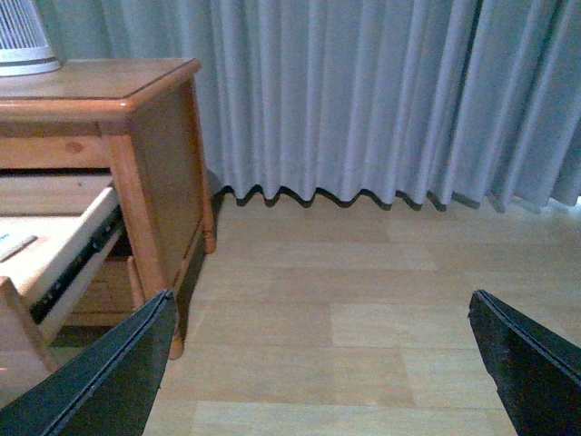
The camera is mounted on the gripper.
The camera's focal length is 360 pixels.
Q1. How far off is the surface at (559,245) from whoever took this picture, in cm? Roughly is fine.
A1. Its depth is about 104 cm.

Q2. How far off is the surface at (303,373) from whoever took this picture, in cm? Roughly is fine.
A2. Its depth is about 69 cm.

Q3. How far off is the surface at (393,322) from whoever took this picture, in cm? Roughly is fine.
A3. Its depth is about 80 cm.

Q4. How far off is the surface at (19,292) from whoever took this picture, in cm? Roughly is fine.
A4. Its depth is about 32 cm.

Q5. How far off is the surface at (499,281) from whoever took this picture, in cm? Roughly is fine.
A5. Its depth is about 92 cm.

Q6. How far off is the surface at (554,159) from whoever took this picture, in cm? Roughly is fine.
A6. Its depth is about 103 cm.

